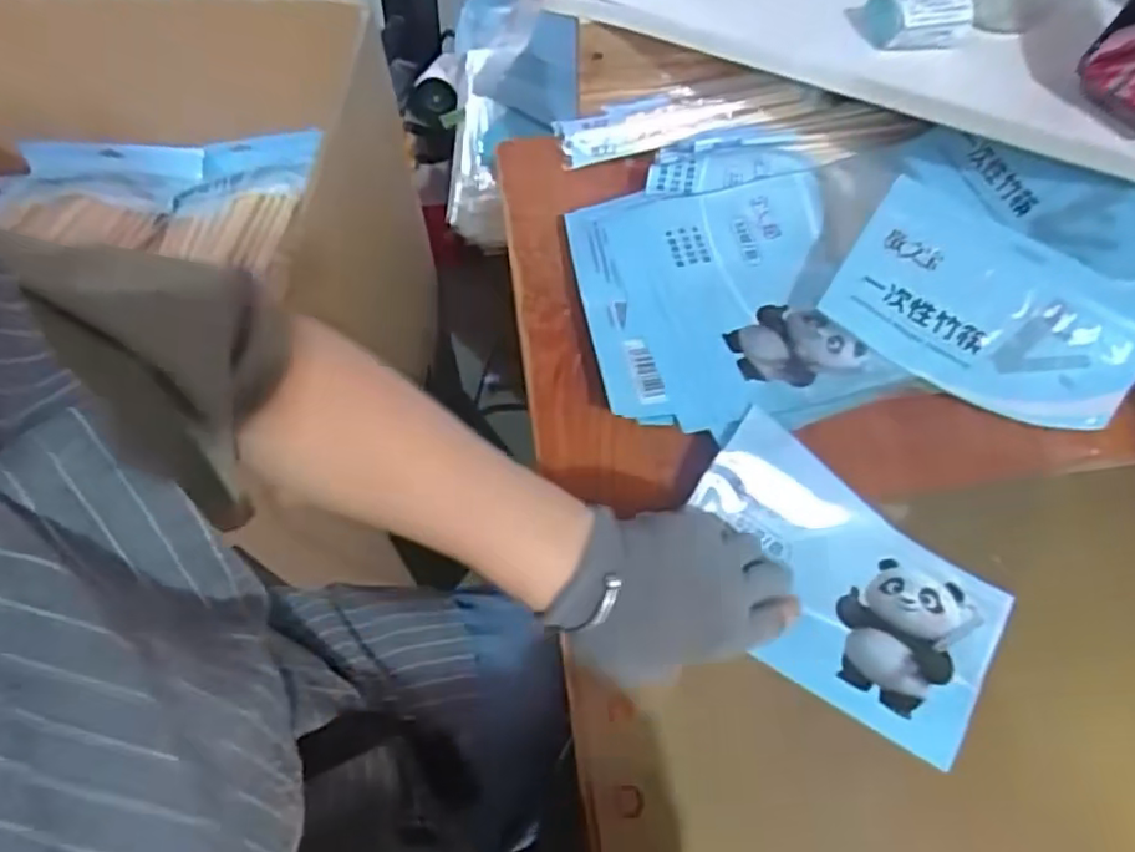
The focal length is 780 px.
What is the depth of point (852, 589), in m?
0.45
